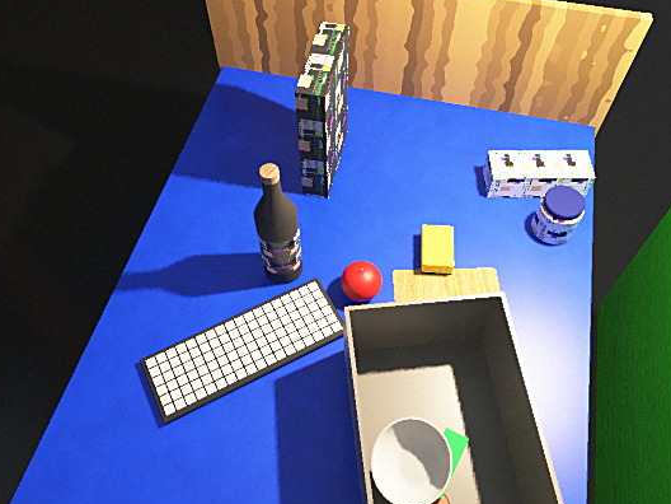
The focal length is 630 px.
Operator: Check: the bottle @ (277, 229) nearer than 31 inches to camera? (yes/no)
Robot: No
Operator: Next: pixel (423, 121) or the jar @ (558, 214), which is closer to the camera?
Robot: The jar @ (558, 214)
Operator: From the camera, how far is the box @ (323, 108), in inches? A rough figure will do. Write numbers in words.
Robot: Forty-four inches
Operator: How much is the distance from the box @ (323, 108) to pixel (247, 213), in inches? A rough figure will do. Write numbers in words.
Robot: Twelve inches
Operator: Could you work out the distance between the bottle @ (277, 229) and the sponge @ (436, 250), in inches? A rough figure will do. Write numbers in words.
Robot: Thirteen inches
